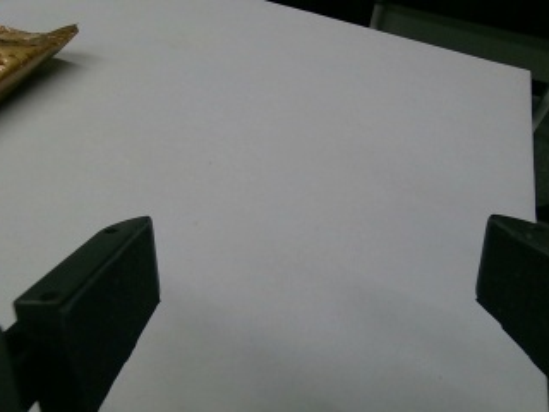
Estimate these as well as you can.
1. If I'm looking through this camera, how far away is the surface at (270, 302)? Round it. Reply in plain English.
Roughly 16 cm from the viewpoint.
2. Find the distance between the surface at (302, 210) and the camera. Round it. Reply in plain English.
Depth: 20 cm.
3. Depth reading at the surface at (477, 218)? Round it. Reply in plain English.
The camera is 21 cm from the surface at (477, 218).
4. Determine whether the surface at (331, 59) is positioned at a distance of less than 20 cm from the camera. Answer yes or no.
no
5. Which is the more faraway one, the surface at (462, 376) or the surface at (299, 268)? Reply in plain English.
the surface at (299, 268)
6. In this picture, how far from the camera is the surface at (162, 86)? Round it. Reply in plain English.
Somewhere near 28 cm.
